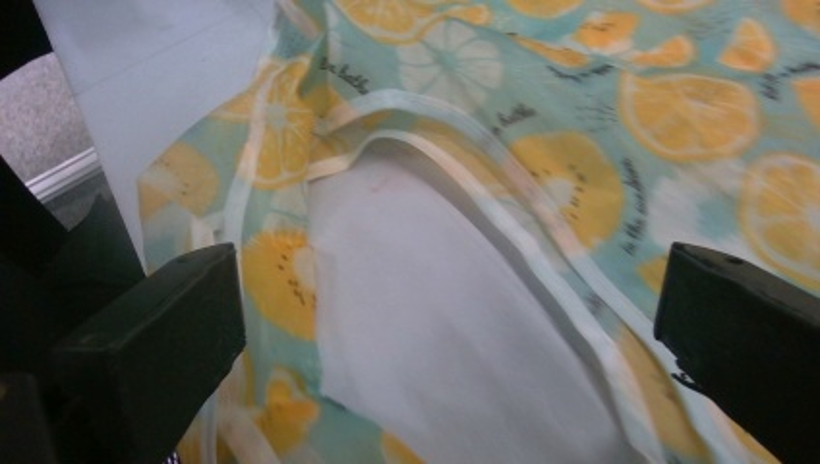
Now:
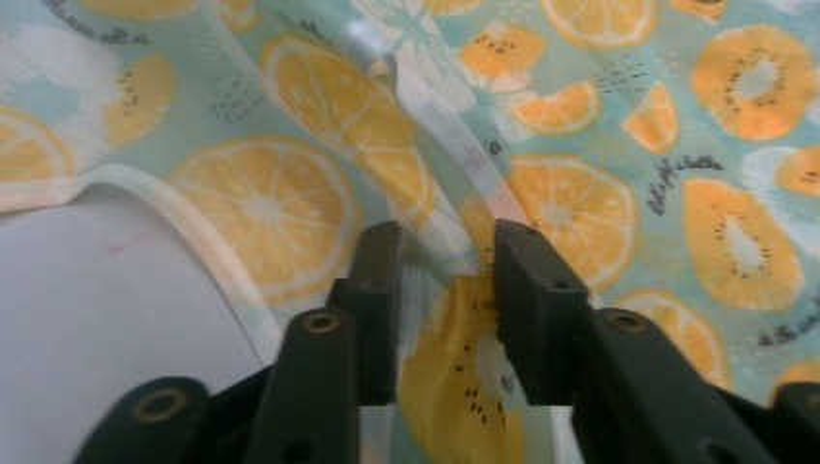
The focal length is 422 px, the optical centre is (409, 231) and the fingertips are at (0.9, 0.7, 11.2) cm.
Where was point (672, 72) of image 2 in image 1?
[759, 5]
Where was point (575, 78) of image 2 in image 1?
[669, 35]
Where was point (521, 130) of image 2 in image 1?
[639, 68]
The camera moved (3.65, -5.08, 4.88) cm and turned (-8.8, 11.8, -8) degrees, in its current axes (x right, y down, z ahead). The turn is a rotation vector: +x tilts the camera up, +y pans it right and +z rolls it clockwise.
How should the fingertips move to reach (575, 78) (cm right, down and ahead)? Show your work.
Same point in image 1: (669, 35)
Lens distortion: small
Without the rotation = (669, 35) rotated by (8.8, -11.8, 8) degrees = (603, 9)
Shift in y = 9 - 78 = -69 px
Pixels from centre = 9 - 231 = -222 px
Depth = (focal length × move down - pixels from centre × move ahead) / shift = (422 × (-5.08) - (-222) × 4.88) / (-69) = (-2143.76 - (-1083.36)) / (-69) = -1060.4 / (-69) = 15.4 cm
Right of the camera = (x - centre x) × depth / focal length = (575 - 409) × 15.4 / 422 = 6.1 cm
Down from the camera = (y - centre y) × depth / focal length = (78 - 231) × 15.4 / 422 = -5.6 cm
Offset = (right, down, depth) - fingertips = (6.1, -5.6, 15.4) - (0.9, 0.7, 11.2) = (5.2, -6.3, 4.2) cm
Between the fingers? no
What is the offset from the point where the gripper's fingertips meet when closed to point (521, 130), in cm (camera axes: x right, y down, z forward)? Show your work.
Same point in image 1: (639, 68)
Lens distortion: small
Without the rotation = (639, 68) rotated by (8.8, -11.8, 8) degrees = (571, 36)
Shift in y = 36 - 130 = -94 px
Pixels from centre = 36 - 231 = -195 px
Depth = (focal length × move down - pixels from centre × move ahead) / shift = (422 × (-5.08) - (-195) × 4.88) / (-94) = (-2143.76 - (-951.6)) / (-94) = -1192.16 / (-94) = 12.7 cm
Right of the camera = (x - centre x) × depth / focal length = (521 - 409) × 12.7 / 422 = 3.4 cm
Down from the camera = (y - centre y) × depth / focal length = (130 - 231) × 12.7 / 422 = -3.0 cm
Offset = (right, down, depth) - fingertips = (3.4, -3.0, 12.7) - (0.9, 0.7, 11.2) = (2.5, -3.7, 1.5) cm
Between the fingers? no
